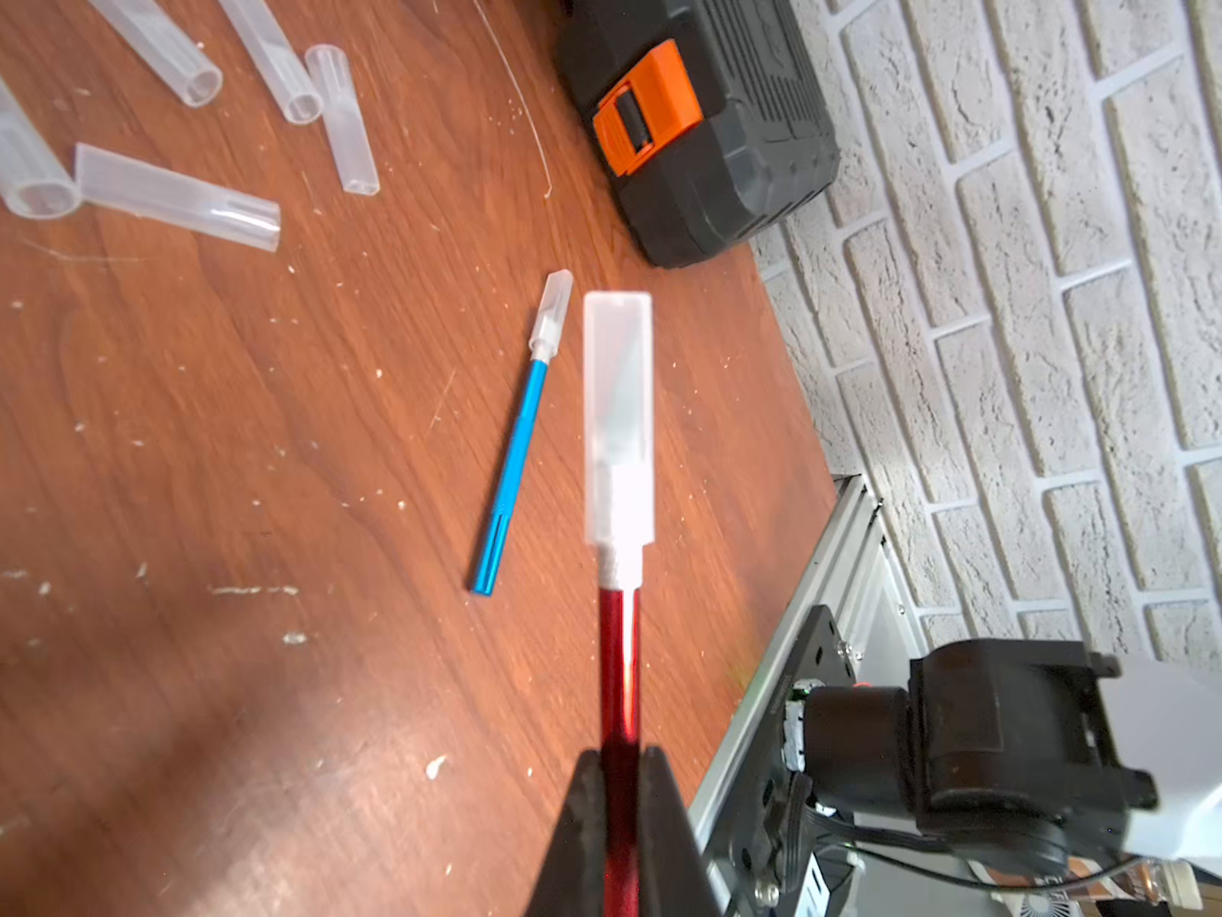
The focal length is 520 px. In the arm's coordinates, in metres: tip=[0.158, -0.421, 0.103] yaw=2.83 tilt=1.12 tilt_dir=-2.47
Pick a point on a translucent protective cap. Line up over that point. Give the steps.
Translucent protective cap: at (17, 160)
Spot straight below the gripper: (389, 739)
Error right in the picture ≈ -0.108 m
Error up in the picture ≈ 0.117 m
Picture right, in the arm's axes = (cos(yaw), sin(yaw)) = (cos(2.83), sin(2.83)) = (-0.952, 0.307)
Picture up, in the arm's axes = (-sin(yaw), cos(yaw)) = (-0.307, -0.952)
Move = error right × picture right + error up × picture up = -0.108 × (-0.952, 0.307) + 0.117 × (-0.307, -0.952) = (0.067, -0.145) m
New position = tip + move = (0.158, -0.421) + (0.067, -0.145) = (0.225, -0.566) m
Length of the move = √(0.067² + (-0.145)²) = 0.160 m
Already lined up (within 0.02 m)? 0.160 ≥ 0.02, so no
